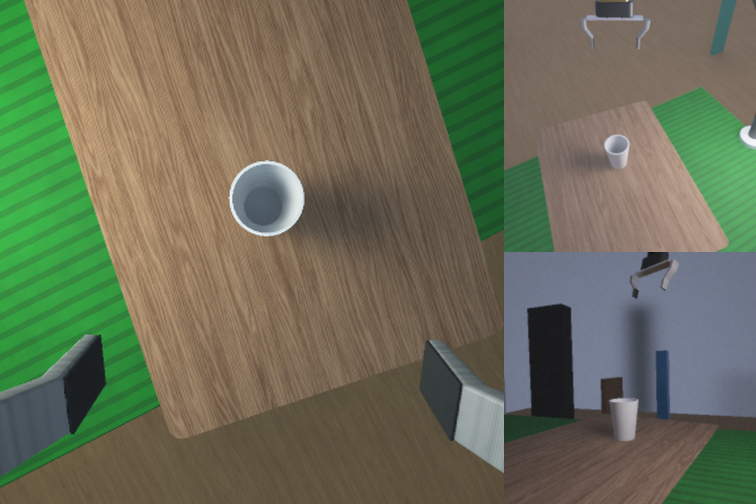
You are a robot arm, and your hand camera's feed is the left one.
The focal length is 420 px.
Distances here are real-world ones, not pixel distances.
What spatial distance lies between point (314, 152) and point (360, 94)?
0.092m

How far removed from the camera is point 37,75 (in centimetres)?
51.4

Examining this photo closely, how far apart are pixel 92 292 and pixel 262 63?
1.156 feet

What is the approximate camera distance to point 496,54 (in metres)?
0.520

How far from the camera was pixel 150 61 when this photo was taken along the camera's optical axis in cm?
51.5

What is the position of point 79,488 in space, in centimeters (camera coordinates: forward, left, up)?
(135.7, 55.4, -76.1)

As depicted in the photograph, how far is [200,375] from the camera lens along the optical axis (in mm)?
525

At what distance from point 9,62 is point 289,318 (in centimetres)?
46.2

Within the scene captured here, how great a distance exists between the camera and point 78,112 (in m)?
0.515

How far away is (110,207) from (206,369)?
0.233 metres

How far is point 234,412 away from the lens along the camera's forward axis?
527 millimetres

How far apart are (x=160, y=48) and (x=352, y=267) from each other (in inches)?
14.09

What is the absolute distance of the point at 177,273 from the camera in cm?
52.1

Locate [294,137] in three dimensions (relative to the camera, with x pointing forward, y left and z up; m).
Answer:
(0.519, -0.053, 0.143)

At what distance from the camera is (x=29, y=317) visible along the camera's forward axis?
521mm

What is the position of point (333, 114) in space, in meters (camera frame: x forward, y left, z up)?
(0.519, -0.101, 0.171)

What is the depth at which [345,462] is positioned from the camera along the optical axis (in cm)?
136.7
